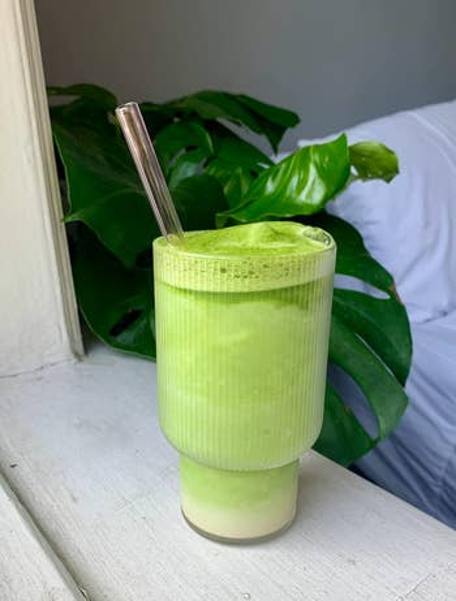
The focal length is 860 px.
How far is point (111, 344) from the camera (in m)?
0.53
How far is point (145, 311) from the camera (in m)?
0.54
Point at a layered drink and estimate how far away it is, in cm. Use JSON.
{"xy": [242, 367], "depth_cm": 34.7}
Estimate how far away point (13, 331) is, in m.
0.51
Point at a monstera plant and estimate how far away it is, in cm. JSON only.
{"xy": [220, 202], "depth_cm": 54.9}
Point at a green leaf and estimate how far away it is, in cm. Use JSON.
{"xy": [106, 190], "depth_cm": 48.7}
